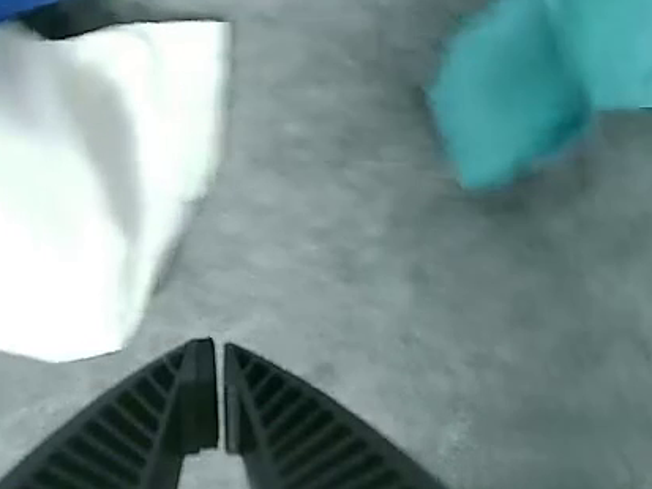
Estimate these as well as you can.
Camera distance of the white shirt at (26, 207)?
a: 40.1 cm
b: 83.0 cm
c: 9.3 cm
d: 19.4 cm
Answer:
d
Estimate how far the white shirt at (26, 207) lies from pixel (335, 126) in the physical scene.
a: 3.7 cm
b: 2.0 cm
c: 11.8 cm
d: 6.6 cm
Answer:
c
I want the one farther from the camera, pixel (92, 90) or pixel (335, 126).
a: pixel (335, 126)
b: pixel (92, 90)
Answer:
a
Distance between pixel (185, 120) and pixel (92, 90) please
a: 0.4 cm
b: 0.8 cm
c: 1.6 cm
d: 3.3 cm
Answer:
d
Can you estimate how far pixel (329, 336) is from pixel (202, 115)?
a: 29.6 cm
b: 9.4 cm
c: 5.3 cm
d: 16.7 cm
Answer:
b
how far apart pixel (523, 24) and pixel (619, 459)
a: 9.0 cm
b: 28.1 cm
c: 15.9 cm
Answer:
c
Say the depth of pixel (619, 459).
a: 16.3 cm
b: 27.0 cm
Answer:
b
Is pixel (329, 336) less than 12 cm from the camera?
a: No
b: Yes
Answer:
a
